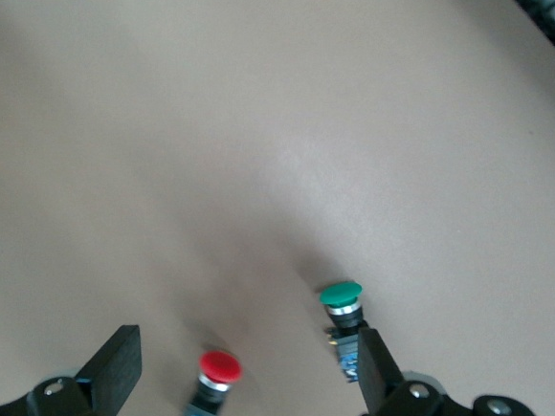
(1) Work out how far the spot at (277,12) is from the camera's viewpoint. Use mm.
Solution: 349 mm
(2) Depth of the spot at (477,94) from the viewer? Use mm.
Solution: 335 mm
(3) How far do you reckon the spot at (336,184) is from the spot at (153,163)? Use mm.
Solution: 176 mm
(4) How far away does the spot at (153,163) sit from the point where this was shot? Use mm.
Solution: 357 mm
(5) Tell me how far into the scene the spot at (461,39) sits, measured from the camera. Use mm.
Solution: 336 mm
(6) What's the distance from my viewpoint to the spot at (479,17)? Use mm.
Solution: 335 mm
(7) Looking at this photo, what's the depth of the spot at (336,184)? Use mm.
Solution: 344 mm
